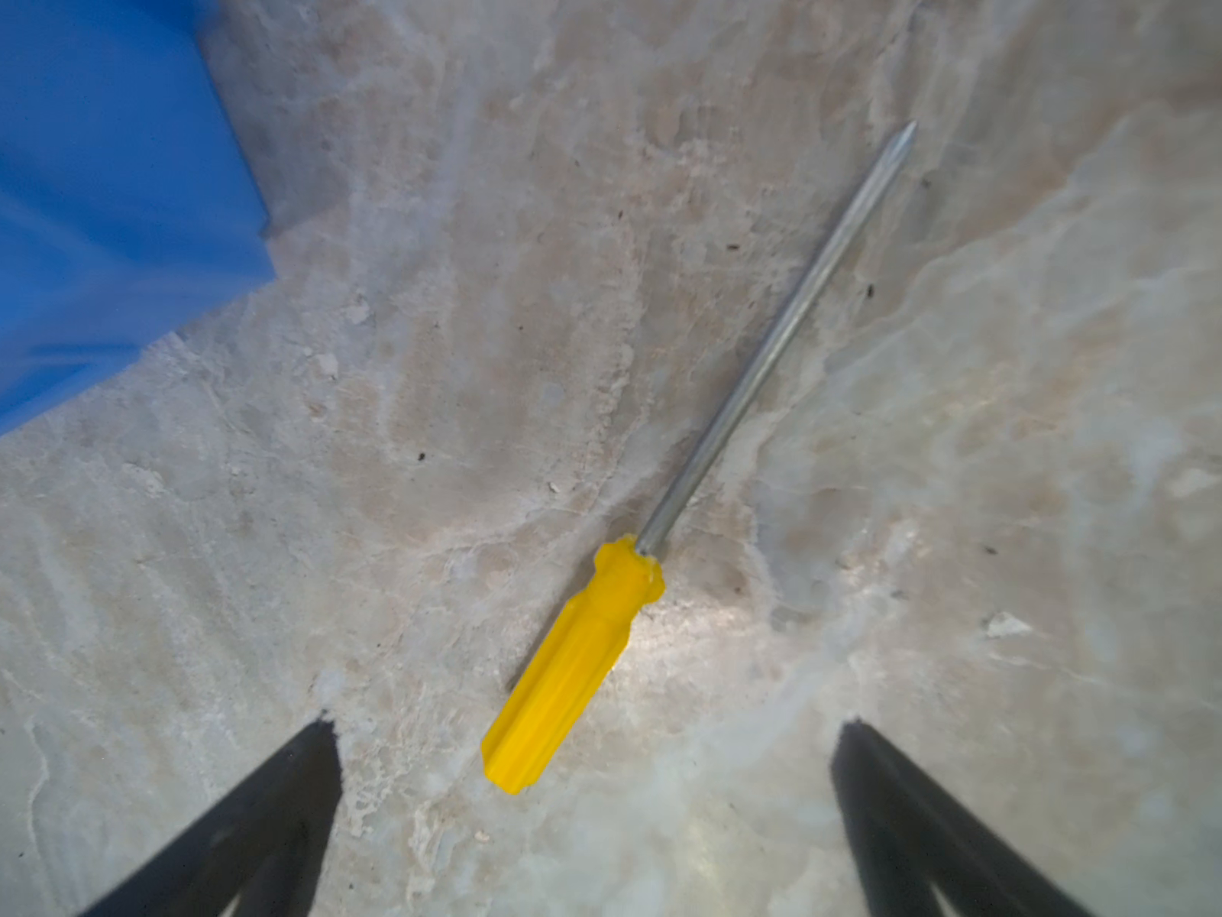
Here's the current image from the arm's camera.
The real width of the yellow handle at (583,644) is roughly 17 millimetres.
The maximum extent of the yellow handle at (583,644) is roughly 70 millimetres.
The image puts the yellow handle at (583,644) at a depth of 124 millimetres.
